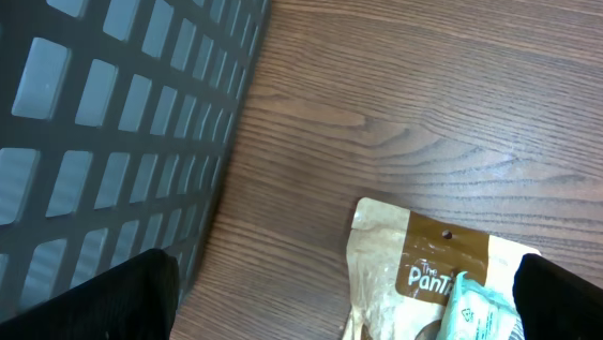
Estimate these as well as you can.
the brown snack bag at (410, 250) left/right from fingers: Right by 2.1 inches
the brown snack bag along-axis distance ahead of gripper: 5.4 inches
